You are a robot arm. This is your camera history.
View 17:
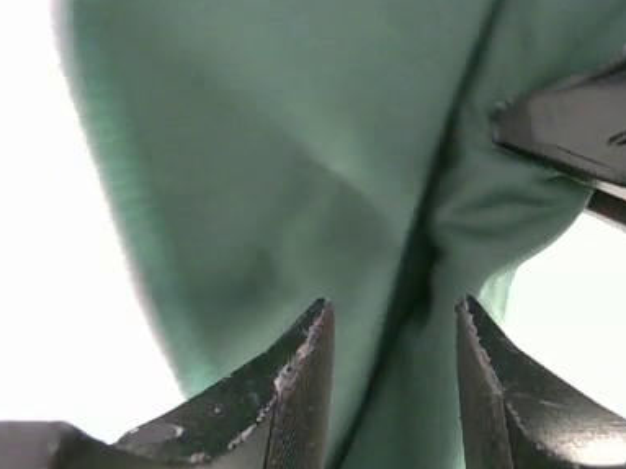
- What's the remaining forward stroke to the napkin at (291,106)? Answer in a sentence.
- Depth-wise, along the approach, the napkin at (291,106) lies in front of the fingers by 38 mm.
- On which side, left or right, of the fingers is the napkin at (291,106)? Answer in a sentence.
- Relative to the end effector, the napkin at (291,106) falls on the left.
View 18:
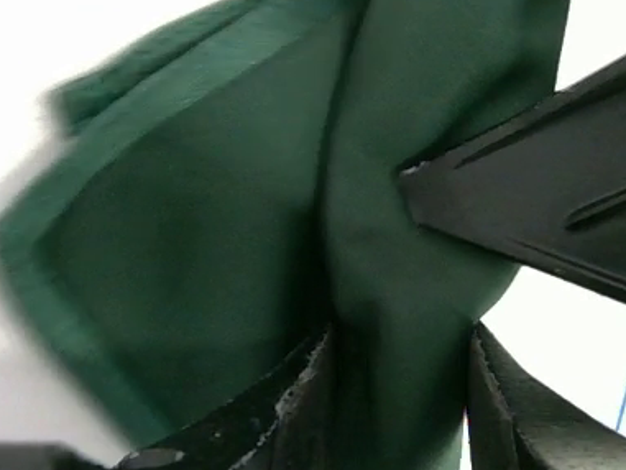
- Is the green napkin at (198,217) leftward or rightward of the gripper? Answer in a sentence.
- To center on the green napkin at (198,217), the arm must translate left.
